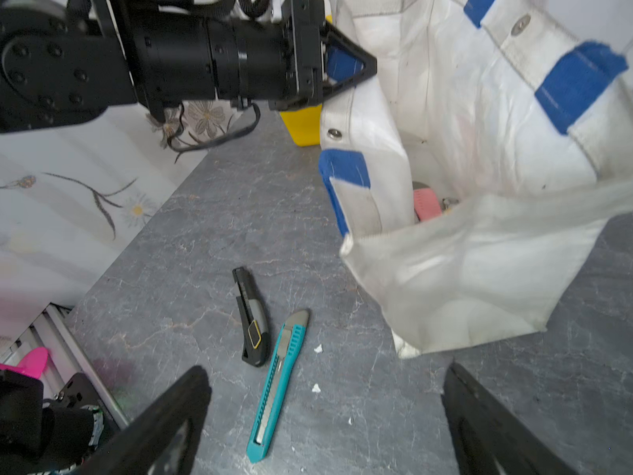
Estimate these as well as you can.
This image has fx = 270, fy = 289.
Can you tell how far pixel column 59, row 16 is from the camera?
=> around 5.7 inches
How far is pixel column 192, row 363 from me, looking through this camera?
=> around 15.6 inches
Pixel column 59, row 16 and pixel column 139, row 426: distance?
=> around 7.8 inches
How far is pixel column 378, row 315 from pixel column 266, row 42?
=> around 11.6 inches
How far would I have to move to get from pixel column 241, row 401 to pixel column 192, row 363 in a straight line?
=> around 4.0 inches
